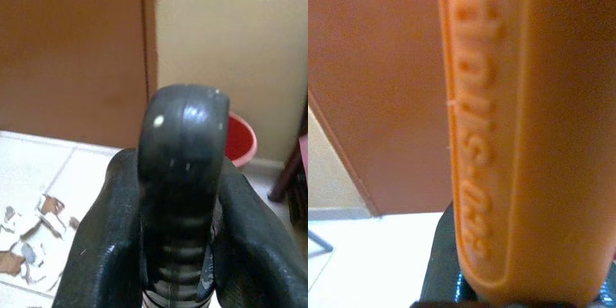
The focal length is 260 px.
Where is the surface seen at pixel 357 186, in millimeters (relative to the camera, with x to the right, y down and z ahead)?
(-454, 141, 1178)

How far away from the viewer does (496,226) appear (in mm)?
64

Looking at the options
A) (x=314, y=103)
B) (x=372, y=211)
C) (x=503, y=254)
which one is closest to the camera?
(x=503, y=254)

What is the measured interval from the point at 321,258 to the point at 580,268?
1.313 m

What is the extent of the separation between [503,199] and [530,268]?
0.020 metres

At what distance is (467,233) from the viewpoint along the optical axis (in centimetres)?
7.2

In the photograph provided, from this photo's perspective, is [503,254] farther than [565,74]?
Yes

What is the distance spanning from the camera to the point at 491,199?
2.45 inches

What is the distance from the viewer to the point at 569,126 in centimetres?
4.8

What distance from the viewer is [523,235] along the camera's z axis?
0.061 m

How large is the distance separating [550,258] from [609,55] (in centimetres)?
4.6

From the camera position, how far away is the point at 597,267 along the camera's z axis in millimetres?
61

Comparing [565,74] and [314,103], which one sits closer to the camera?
[565,74]

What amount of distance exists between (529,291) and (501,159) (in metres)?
0.037

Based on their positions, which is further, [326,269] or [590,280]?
[326,269]

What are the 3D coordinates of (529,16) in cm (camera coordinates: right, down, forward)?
(1.1, -2.3, 4.3)

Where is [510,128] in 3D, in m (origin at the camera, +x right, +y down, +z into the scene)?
(0.010, -0.005, 0.053)

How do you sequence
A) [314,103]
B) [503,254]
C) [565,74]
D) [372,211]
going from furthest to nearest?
[372,211], [314,103], [503,254], [565,74]

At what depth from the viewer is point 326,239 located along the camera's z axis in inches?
48.33

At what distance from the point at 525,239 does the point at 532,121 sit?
1.14 inches

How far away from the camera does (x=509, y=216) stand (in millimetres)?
61

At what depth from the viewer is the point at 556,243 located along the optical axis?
59 millimetres

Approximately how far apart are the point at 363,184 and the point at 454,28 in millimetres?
1209
